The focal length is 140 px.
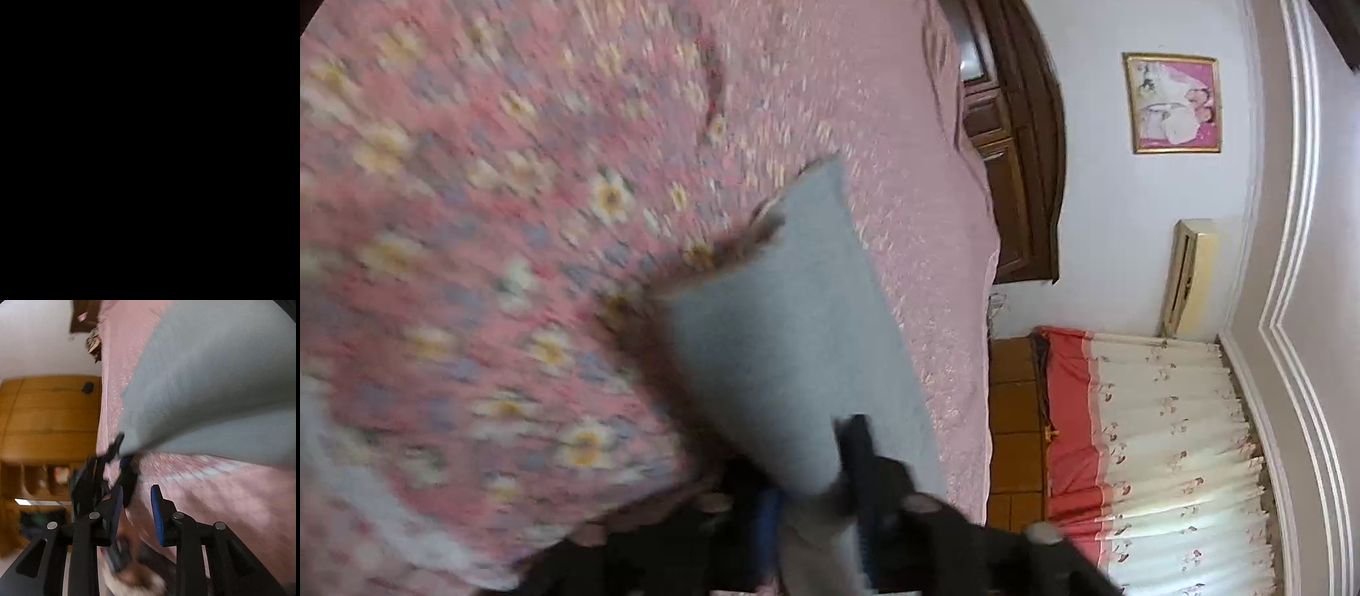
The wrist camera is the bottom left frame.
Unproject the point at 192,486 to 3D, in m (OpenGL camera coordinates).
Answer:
(0.057, -0.049, -0.167)

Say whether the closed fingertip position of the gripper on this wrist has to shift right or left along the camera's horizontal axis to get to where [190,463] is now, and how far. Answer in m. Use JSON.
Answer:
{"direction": "right", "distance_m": 0.064}

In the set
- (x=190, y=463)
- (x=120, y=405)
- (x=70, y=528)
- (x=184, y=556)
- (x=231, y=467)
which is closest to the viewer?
(x=184, y=556)

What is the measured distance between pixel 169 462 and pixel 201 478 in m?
0.07

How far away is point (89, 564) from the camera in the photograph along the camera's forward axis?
43mm

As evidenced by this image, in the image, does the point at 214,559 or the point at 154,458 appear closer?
the point at 214,559

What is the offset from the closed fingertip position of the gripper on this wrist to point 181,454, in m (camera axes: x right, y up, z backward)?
(0.055, 0.033, -0.061)

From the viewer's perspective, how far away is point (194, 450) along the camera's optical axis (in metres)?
0.16

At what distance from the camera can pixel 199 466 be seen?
0.16 m

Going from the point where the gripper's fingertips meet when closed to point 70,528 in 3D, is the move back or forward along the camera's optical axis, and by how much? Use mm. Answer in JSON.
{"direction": "back", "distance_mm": 56}

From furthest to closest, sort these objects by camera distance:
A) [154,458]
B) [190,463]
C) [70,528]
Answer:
1. [154,458]
2. [190,463]
3. [70,528]

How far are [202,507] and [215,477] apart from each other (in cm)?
4.1

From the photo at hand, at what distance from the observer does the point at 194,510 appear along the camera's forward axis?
0.16 metres

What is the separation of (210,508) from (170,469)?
0.290ft

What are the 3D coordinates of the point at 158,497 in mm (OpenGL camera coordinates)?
(9, -41, -110)

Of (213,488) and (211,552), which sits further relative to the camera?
(213,488)

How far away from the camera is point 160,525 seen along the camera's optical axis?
8.0cm

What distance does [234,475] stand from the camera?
115 millimetres

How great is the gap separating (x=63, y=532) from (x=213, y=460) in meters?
0.15

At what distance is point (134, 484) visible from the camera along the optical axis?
1.000ft

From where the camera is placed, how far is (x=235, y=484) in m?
0.11

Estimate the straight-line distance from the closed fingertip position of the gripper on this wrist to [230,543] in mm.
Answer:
93

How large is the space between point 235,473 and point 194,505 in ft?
0.23

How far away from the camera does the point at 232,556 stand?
51 millimetres

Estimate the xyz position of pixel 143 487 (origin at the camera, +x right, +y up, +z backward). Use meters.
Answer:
(-0.008, -0.081, -0.279)

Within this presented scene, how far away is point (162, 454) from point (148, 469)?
0.05 meters

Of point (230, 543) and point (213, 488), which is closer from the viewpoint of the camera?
point (230, 543)
